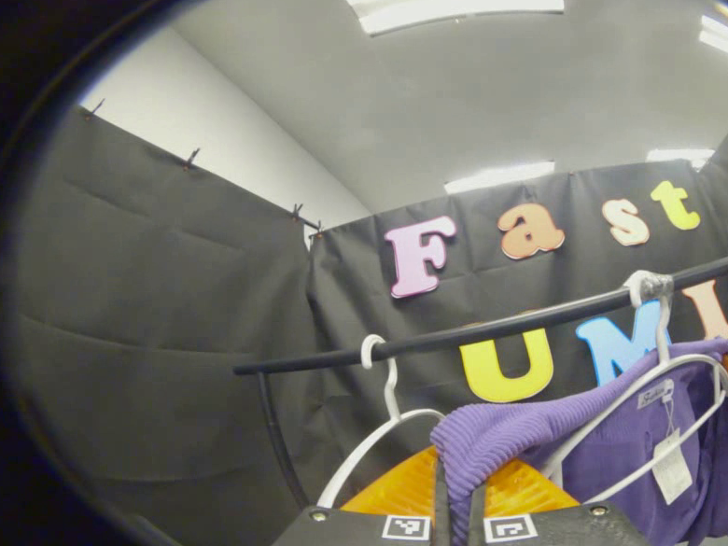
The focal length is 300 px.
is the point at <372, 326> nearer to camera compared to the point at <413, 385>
No

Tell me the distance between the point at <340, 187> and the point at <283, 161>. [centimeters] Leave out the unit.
78.4

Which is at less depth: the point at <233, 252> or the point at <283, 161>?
point at <233, 252>

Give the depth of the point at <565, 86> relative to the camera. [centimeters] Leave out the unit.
138.0

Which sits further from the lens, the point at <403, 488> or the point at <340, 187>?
point at <340, 187>

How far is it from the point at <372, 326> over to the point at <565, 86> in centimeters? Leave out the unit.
222.7

